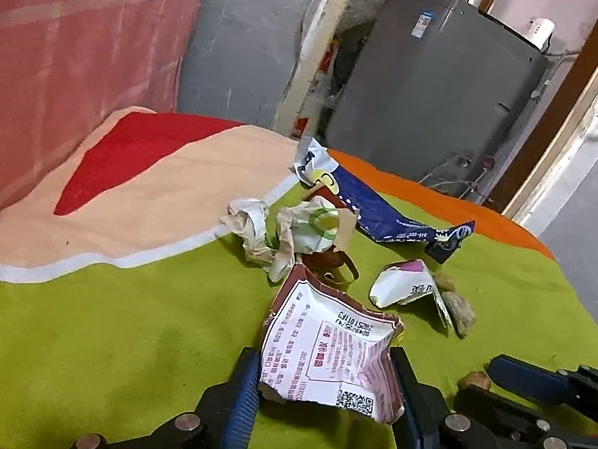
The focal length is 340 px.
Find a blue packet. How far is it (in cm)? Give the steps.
Location: (380, 222)
Endpoints: (293, 164), (457, 247)
Size in the image = √((457 − 293)² + (247 − 164)²) = 184 px
Physical size ≈ 12.7 cm
Depth = focal length × physical size / size in the image = 340 × 12.7 / 184 = 23.5 cm
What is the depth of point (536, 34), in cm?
81.8
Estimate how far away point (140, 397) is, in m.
0.091
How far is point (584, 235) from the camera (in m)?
0.754
